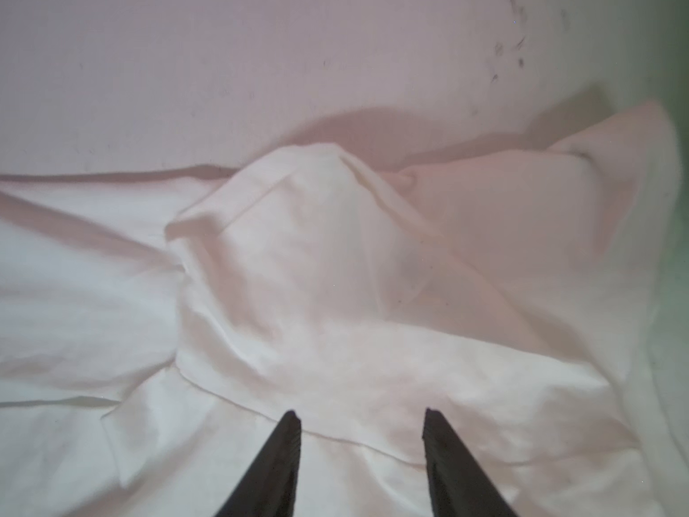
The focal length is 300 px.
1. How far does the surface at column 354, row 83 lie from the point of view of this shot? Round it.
Around 7 in.
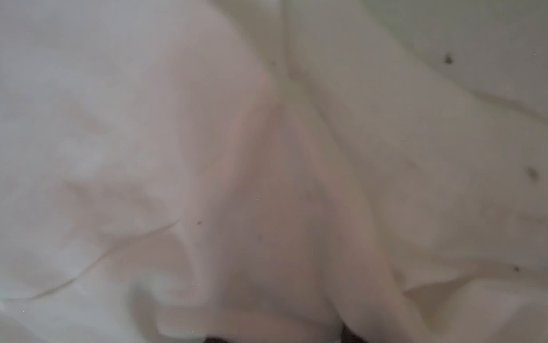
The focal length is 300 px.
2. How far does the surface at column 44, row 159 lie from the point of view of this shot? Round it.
Around 4 in.
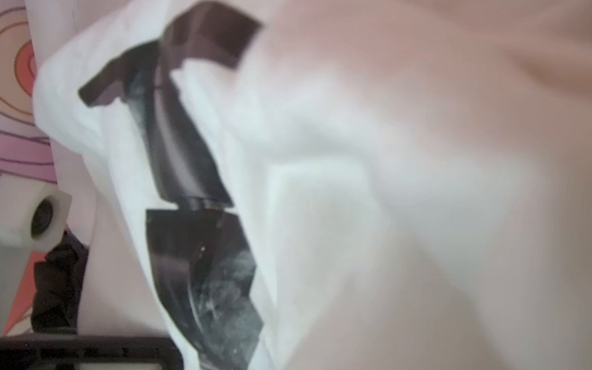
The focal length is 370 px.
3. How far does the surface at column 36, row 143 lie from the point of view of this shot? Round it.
Around 25 in.
